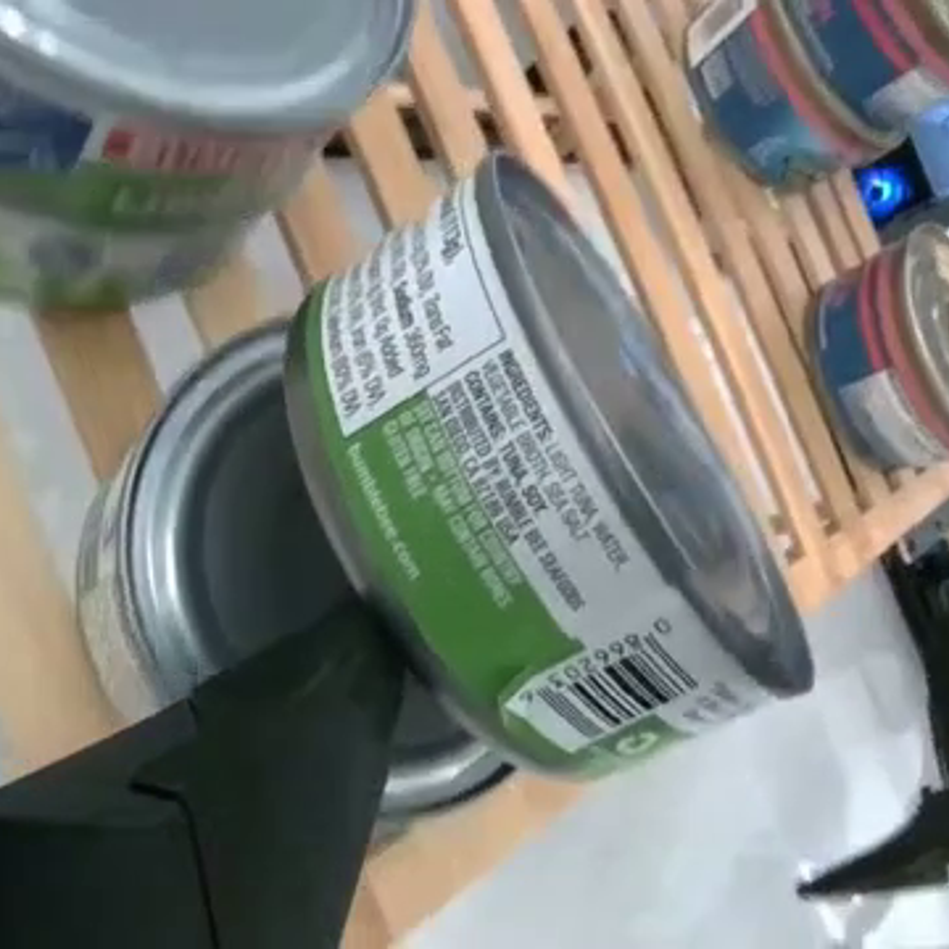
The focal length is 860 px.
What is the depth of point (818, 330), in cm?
30.6
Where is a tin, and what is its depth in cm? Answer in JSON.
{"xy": [539, 517], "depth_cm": 8.8}
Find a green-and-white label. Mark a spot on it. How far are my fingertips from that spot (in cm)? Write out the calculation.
Where the fingertips would meet: pixel (664, 632), depth ~ 11.0 cm
Green-and-white label: pixel (573, 644), depth ~ 9.2 cm
Ahead = object depth - fingertip depth = 9.2 - 11.0 = -1.8 cm
Right of the fingertips ~ -1.1 cm
Down from the fingertips ~ -0.2 cm
Total distance = sqrt(ahead**2 + right**2 + down**2) = sqrt((-1.8)**2 + (-1.1)**2 + (-0.2)**2) = 2.1 cm
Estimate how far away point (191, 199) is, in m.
0.122
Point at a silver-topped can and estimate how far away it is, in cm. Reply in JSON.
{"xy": [913, 341], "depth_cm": 28.1}
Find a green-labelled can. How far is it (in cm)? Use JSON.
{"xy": [40, 262], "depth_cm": 12.6}
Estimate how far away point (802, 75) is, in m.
0.277
